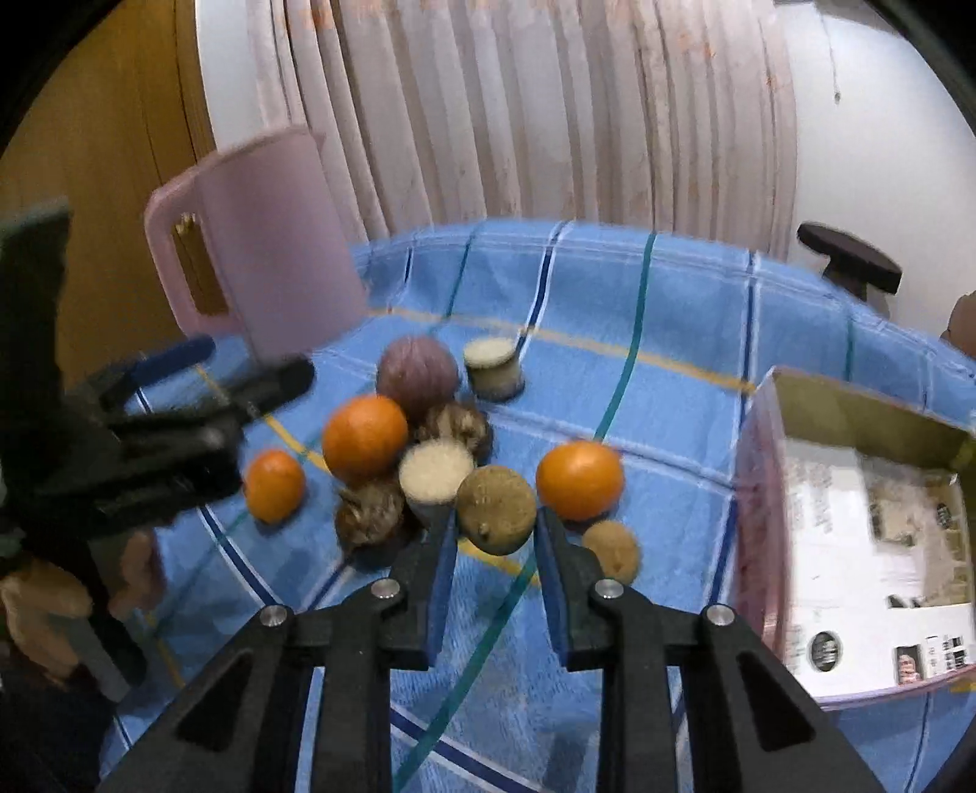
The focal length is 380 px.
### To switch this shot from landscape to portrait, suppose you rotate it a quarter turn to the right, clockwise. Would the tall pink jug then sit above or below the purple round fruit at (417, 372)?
Above

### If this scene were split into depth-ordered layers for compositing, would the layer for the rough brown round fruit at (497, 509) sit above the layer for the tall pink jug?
Yes

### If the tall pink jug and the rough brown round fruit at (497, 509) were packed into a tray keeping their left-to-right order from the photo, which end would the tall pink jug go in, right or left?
Left

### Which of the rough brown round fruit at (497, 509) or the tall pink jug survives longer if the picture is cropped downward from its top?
The rough brown round fruit

